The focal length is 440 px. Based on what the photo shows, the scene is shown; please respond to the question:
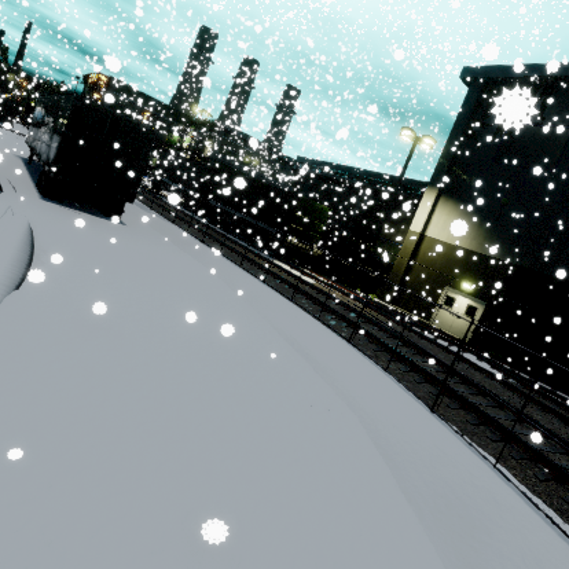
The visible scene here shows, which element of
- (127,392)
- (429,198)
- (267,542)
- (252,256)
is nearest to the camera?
(267,542)

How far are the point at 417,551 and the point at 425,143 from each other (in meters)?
25.1

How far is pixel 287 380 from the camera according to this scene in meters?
7.29

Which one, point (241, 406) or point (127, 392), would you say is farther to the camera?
point (241, 406)

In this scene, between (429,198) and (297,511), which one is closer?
(297,511)

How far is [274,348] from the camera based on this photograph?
8.78 meters

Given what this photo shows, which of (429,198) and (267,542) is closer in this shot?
(267,542)

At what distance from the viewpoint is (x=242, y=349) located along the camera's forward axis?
7.96 m

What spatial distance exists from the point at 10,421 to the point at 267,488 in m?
2.28

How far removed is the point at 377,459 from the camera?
218 inches

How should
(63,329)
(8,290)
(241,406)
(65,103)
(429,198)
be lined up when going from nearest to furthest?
1. (241,406)
2. (63,329)
3. (8,290)
4. (65,103)
5. (429,198)

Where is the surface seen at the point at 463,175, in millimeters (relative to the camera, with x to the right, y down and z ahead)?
(11270, -6794, 26542)

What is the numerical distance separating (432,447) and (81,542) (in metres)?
5.71

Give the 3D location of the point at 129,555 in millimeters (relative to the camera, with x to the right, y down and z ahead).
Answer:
(-997, 1788, 2975)

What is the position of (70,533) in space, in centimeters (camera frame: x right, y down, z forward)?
(-138, 164, 302)

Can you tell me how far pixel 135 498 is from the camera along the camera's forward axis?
3517mm

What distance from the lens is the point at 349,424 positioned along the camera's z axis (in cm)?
637

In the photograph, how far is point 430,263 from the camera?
27.0m

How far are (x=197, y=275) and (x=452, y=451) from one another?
8.55 meters

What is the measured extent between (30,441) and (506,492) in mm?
6340

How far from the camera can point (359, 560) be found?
3.61 meters

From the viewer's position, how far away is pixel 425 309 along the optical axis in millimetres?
26594

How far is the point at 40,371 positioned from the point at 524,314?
22.6 m
